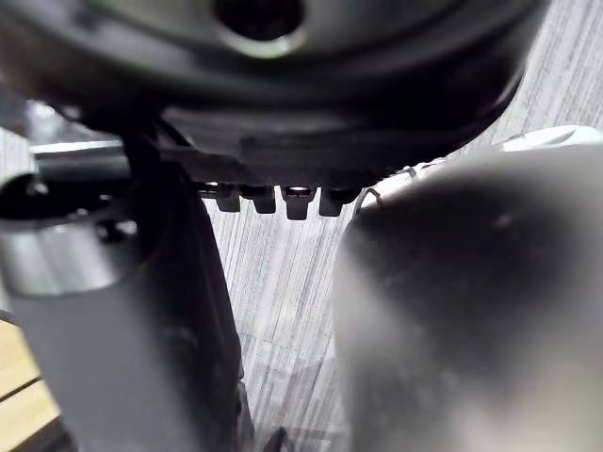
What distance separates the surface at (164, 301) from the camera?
Approximately 53 millimeters.
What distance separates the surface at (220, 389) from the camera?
Approximately 70 millimeters.
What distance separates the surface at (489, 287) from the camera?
Approximately 50 millimeters.
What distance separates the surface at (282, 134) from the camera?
Approximately 54 millimeters.
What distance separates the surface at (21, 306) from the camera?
Approximately 45 millimeters.
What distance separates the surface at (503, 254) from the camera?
Approximately 53 millimeters.
